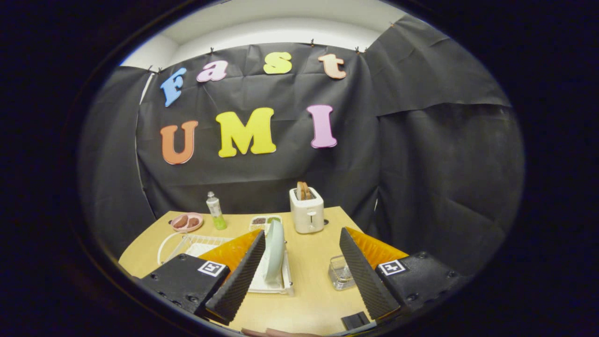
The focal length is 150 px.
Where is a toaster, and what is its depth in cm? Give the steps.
Location: (306, 208)
Edge pixels: (291, 211), (323, 208)
Apparent size = sqrt((323 - 291)^2 + (211 - 208)^2) = 32 px
Actual size ≈ 13.0 cm
Depth = focal length * actual size / apparent size = 150 * 13.0 / 32 = 60.9 cm
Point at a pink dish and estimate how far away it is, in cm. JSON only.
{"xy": [186, 228], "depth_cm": 51.2}
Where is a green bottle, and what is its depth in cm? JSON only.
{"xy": [213, 202], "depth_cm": 57.2}
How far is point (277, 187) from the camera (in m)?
0.882
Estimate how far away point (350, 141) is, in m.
0.931
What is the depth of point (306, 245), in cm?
50.7
